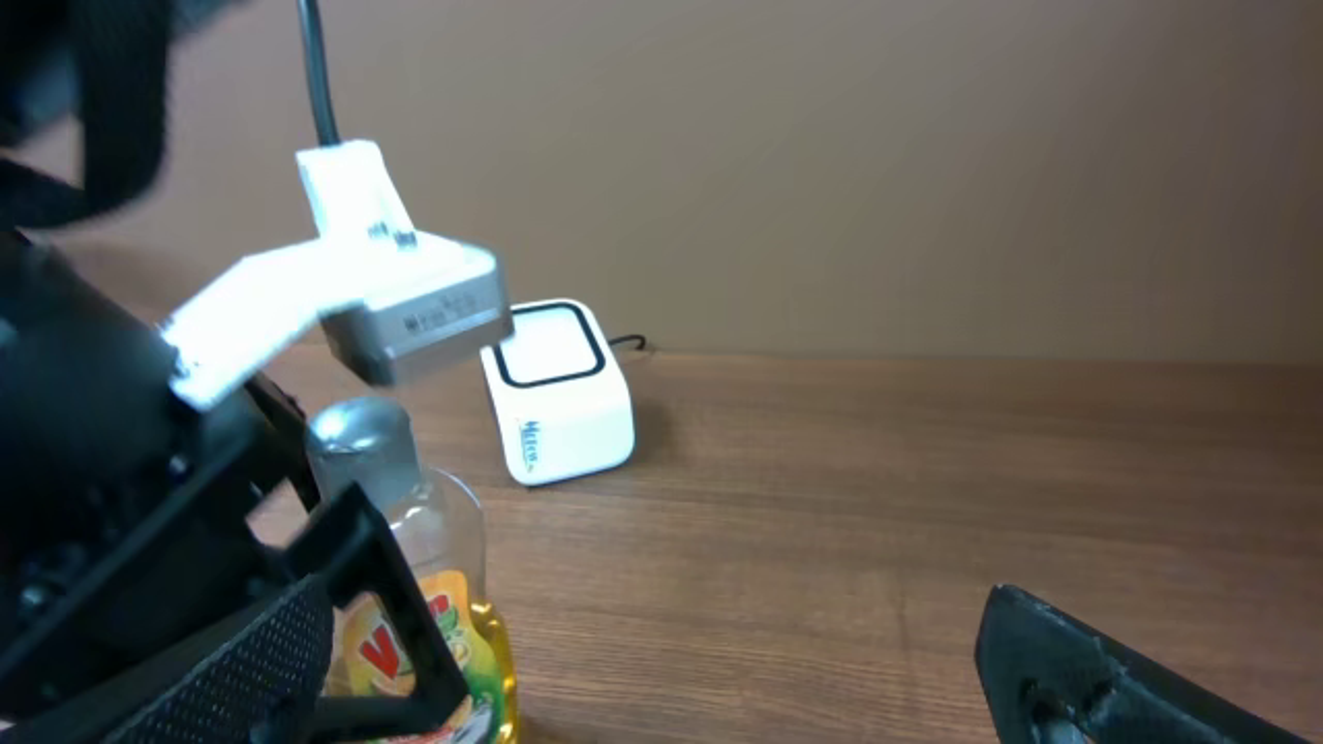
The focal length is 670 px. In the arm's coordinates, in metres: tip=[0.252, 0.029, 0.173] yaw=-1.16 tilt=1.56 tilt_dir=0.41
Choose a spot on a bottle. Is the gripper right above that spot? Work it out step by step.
Bottle: at (360, 432)
Spot straight below the gripper: below the image
Error right in the image ≈ -0.075 m
Error up in the image ≈ 0.074 m
Image right, in the arm's axes = (cos(yaw), sin(yaw)) = (cos(-1.16), sin(-1.16)) = (0.399, -0.917)
Image up, in the arm's axes = (-sin(yaw), cos(yaw)) = (0.917, 0.399)
Move = error right * image right + error up * image up = -0.075 * (0.399, -0.917) + 0.074 * (0.917, 0.399) = (0.038, 0.098) m
Goal = tip + move = (0.252, 0.029) + (0.038, 0.098) = (0.290, 0.127) m
Length of the move = sqrt(0.038^2 + 0.098^2) = 0.105 m
Lined up (within 0.02 m)? 0.105 >= 0.02, so no
